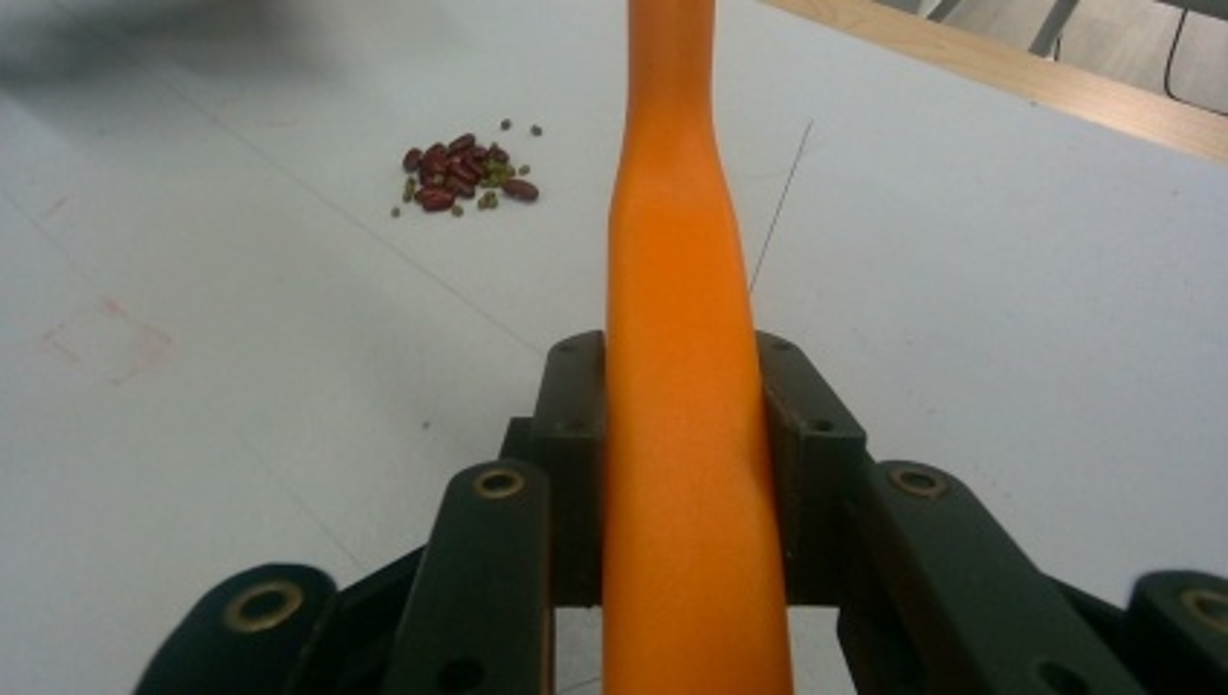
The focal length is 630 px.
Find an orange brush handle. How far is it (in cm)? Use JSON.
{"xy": [696, 626], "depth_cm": 7.2}
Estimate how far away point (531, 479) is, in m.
0.073
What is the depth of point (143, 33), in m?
0.368
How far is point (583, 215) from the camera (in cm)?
28.1
